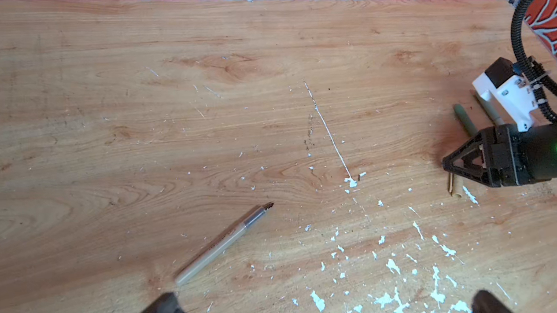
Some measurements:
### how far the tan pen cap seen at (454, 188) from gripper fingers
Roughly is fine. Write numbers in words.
Thirty-eight centimetres

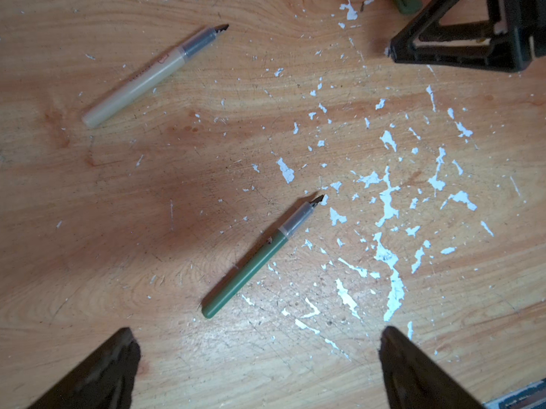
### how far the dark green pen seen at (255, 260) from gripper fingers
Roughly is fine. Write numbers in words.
Nine centimetres

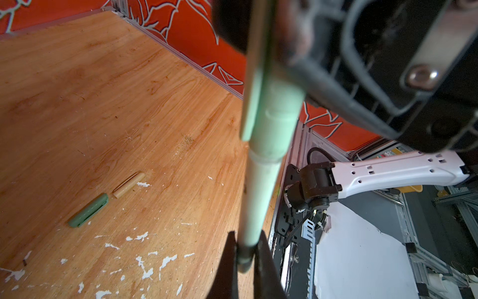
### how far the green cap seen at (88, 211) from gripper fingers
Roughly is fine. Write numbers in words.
Thirty-one centimetres

